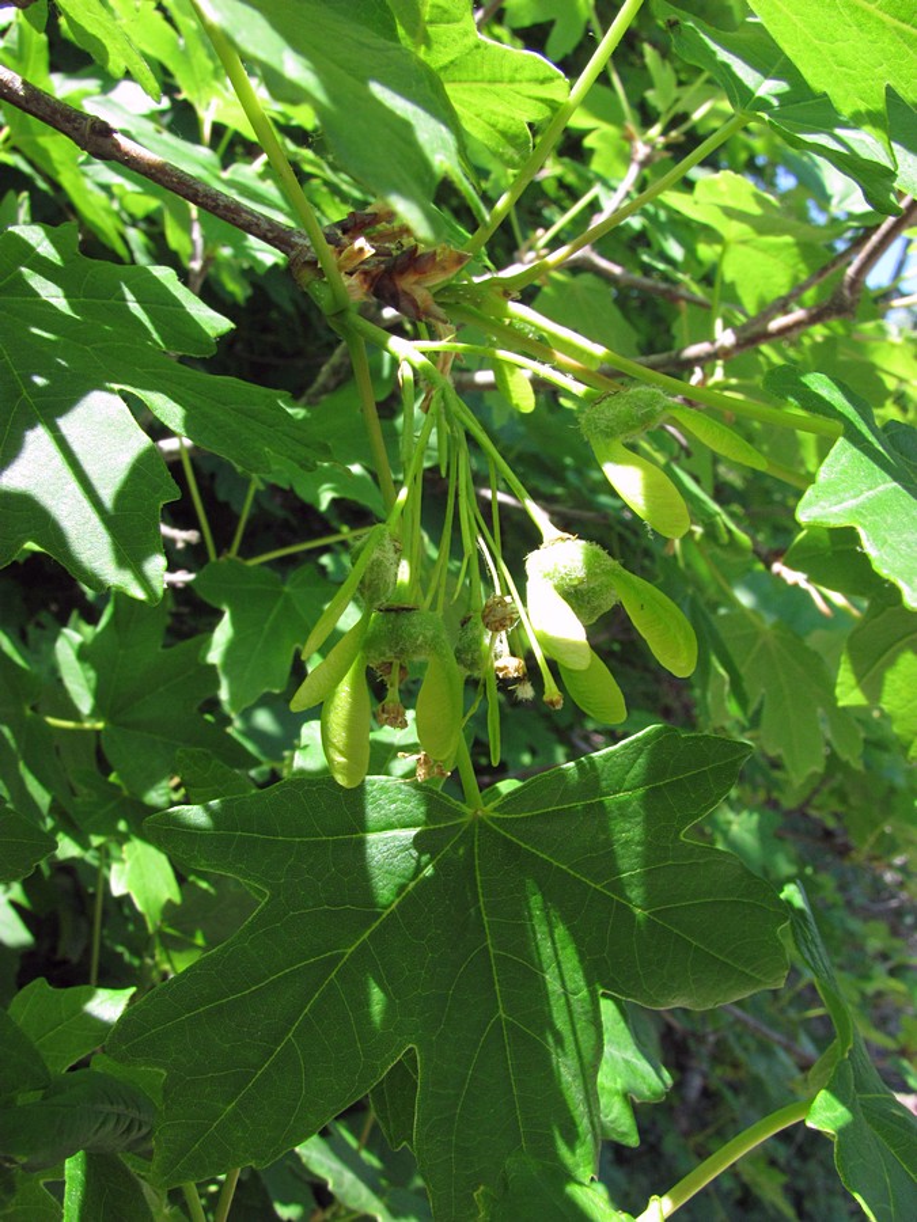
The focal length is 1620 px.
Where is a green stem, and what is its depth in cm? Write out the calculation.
Position in the image: (663, 380)
Edges: (470, 312), (834, 437)
Apparent size = √((834 - 470)² + (437 - 312)²) = 385 px
Real size ≈ 6.2 cm
Distance from the camera = focal length × real size / apparent size = 1620 × 6.2 / 385 = 26.1 cm
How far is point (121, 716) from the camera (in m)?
0.409
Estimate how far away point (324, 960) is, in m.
0.262
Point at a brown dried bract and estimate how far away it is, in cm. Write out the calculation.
Position in the image: (390, 262)
Edges: (328, 227), (446, 319)
Apparent size = √((446 - 328)² + (319 - 227)²) = 150 px
Real size ≈ 2.5 cm
Distance from the camera = focal length × real size / apparent size = 1620 × 2.5 / 150 = 27.0 cm
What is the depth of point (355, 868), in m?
0.265
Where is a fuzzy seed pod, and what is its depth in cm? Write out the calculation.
Position in the image: (578, 575)
Edges: (540, 547), (614, 603)
Apparent size = √((614 - 540)² + (603 - 547)²) = 93 px
Real size ≈ 1.5 cm
Distance from the camera = focal length × real size / apparent size = 1620 × 1.5 / 93 = 26.1 cm
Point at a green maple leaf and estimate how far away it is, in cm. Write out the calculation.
Position in the image: (447, 960)
Edges: (116, 1052), (741, 868)
Apparent size = √((741 - 116)² + (1052 - 868)²) = 652 px
Real size ≈ 10.7 cm
Distance from the camera = focal length × real size / apparent size = 1620 × 10.7 / 652 = 26.6 cm
